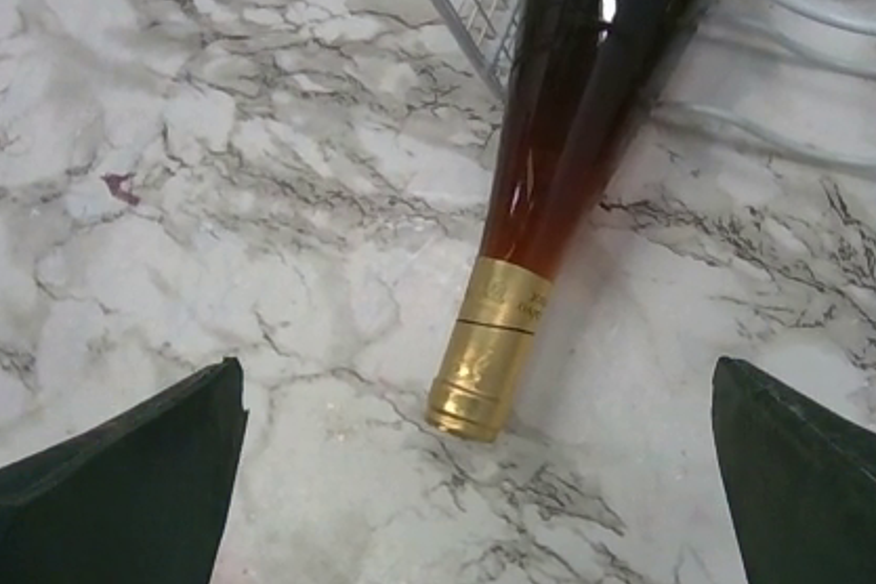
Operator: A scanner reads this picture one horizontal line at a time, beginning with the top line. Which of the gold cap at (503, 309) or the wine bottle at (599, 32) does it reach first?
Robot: the wine bottle
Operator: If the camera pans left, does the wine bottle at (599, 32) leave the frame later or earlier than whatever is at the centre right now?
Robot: earlier
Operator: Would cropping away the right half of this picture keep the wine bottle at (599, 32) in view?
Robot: no
